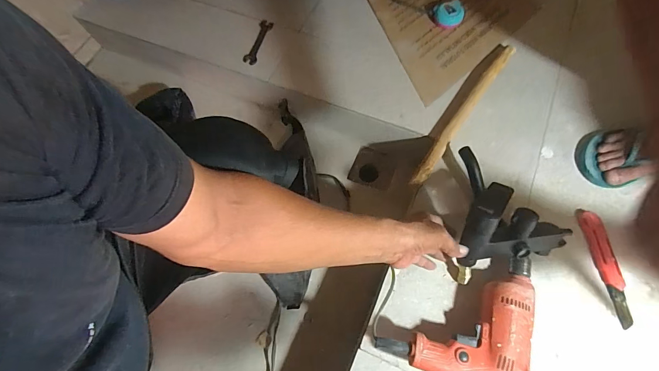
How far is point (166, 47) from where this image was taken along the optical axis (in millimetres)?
847

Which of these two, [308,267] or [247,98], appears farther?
[247,98]

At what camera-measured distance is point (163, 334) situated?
0.67 m

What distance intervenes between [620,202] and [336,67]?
0.61 meters

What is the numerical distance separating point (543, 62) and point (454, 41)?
0.20 metres

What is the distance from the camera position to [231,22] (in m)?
0.86

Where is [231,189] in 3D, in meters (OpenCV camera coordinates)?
(-0.098, 0.004, 0.342)

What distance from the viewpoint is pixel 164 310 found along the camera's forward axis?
68.8 centimetres

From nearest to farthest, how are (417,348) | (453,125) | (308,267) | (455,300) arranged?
(308,267), (417,348), (455,300), (453,125)

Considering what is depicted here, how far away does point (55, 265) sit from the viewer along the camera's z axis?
0.20 m

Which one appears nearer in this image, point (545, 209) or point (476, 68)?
point (545, 209)

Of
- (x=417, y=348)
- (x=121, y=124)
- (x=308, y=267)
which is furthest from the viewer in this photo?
(x=417, y=348)

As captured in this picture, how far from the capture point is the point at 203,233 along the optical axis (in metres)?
0.32

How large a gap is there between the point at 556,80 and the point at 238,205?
72.8 centimetres

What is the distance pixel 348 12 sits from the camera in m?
0.85

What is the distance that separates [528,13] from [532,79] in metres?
0.20

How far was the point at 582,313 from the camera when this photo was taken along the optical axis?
0.55 m

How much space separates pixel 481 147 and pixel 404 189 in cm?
18.8

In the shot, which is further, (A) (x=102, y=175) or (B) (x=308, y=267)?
(B) (x=308, y=267)

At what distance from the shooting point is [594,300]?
55.6 cm

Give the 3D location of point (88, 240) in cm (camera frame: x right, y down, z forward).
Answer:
(-15.5, 3.5, 21.9)

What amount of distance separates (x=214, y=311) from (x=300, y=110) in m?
0.49

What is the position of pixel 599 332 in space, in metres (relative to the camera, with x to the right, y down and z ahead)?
(0.428, 0.233, 0.538)
